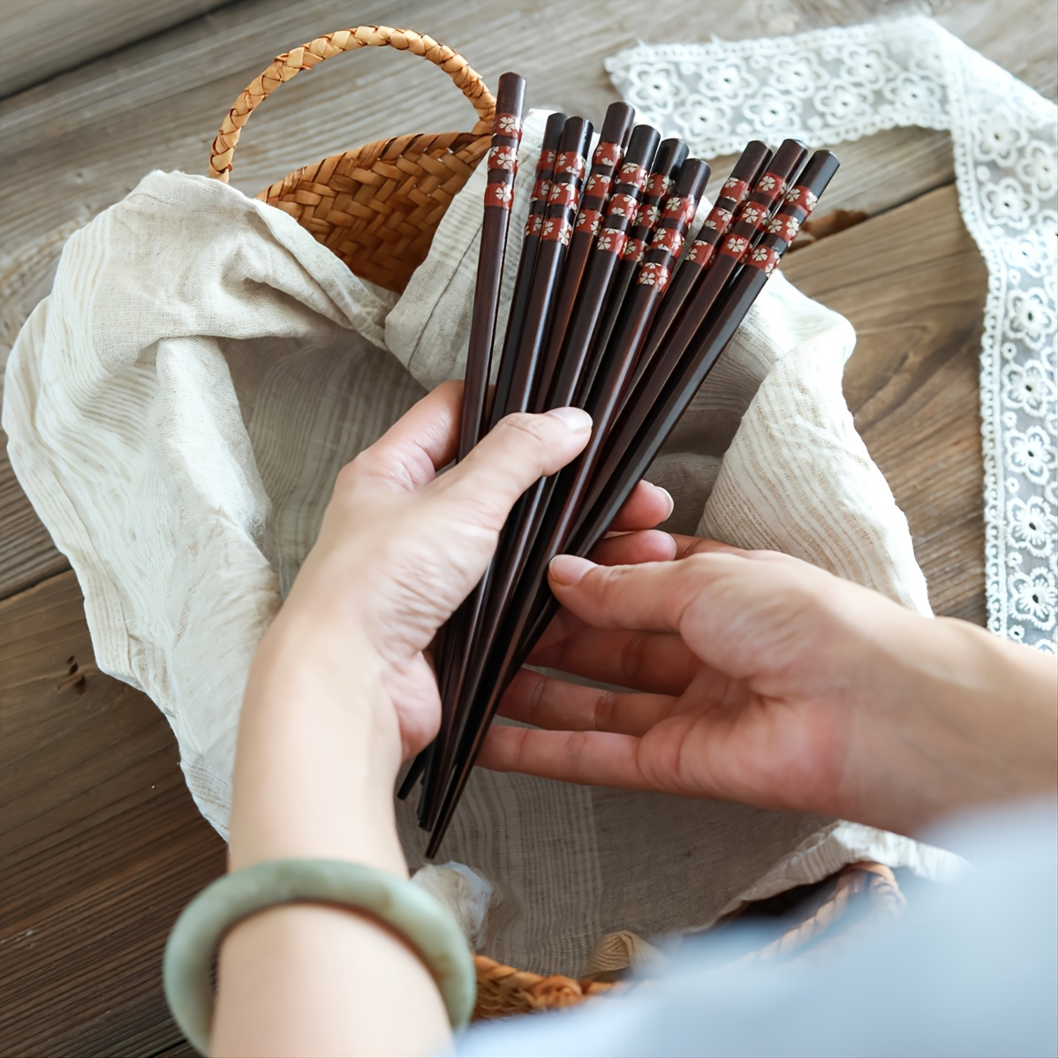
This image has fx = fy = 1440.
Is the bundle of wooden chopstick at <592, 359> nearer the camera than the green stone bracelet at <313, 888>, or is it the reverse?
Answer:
the green stone bracelet
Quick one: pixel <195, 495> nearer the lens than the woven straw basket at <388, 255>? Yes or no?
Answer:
yes
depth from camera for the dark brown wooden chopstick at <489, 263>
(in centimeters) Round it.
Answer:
46cm
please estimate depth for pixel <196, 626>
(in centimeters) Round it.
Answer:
41cm
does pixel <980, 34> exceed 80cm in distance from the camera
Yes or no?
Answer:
no
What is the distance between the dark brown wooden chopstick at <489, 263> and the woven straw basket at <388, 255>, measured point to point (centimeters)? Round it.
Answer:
7cm
